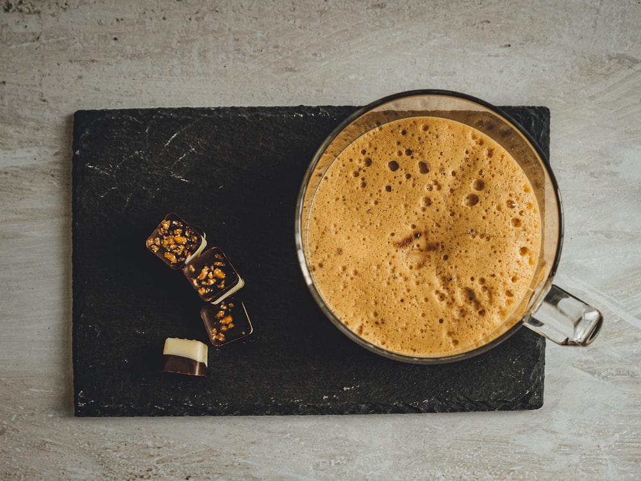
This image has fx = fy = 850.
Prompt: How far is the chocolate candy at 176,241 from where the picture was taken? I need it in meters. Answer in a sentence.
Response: From the viewpoint of this photo, the chocolate candy at 176,241 is 0.356 m away.

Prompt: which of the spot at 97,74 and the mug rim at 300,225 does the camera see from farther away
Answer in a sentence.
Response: Checking the spot at 97,74 against the mug rim at 300,225, the farther from the camera turns out to be the spot at 97,74.

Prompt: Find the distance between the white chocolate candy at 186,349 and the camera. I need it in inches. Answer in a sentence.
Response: From the viewpoint of this photo, the white chocolate candy at 186,349 is 14.2 in away.

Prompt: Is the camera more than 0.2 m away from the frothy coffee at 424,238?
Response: Yes

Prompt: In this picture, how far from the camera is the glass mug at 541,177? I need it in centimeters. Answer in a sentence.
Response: The glass mug at 541,177 lies at roughly 33.5 cm from the camera.

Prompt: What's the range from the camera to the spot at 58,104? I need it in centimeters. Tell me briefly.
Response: The spot at 58,104 is at a depth of 37.9 cm.

